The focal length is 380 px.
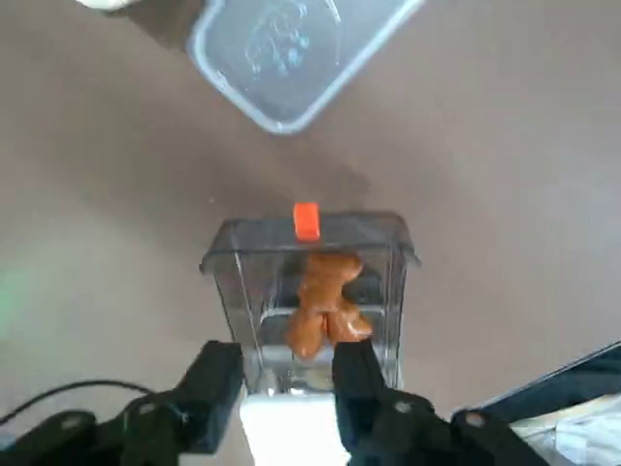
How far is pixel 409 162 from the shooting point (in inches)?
13.34

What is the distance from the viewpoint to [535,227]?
1.200ft

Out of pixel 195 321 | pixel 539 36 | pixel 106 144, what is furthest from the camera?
pixel 195 321

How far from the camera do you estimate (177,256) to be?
0.41 meters

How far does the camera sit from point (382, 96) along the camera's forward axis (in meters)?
0.31

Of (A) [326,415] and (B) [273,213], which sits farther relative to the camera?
(B) [273,213]

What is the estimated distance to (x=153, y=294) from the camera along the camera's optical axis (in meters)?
0.44

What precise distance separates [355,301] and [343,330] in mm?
94

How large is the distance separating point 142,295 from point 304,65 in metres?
0.32

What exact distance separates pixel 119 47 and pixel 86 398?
50.7 cm

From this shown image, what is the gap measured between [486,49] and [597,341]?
0.37 meters

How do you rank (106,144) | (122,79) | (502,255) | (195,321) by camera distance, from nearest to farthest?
(122,79), (106,144), (502,255), (195,321)

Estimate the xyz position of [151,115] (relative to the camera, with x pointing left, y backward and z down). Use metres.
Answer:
(0.142, -0.329, -0.108)

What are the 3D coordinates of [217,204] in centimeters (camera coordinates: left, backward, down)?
(9.5, -37.3, -3.2)

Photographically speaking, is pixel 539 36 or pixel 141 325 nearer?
pixel 539 36

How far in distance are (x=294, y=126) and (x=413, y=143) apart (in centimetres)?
10.6

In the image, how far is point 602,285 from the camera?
39.7 centimetres

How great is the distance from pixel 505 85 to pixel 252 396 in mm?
321

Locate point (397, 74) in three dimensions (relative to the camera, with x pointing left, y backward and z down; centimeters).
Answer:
(-6.7, -30.1, -13.1)

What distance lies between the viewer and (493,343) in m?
0.45

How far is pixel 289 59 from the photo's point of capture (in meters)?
0.30

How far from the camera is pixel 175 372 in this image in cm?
51.2

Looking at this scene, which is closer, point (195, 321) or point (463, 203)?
point (463, 203)
